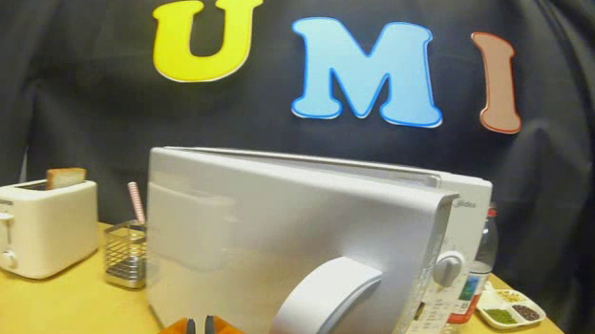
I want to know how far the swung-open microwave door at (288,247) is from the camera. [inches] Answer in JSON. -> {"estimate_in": 6.5}
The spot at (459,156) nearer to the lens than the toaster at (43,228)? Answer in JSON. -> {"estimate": false}
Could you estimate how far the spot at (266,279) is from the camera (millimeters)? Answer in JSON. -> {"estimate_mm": 172}
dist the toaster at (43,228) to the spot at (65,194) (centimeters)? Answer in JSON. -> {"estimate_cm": 8.4}
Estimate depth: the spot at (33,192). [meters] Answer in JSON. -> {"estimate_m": 0.364}
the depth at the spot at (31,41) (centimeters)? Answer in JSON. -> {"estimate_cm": 66.5}
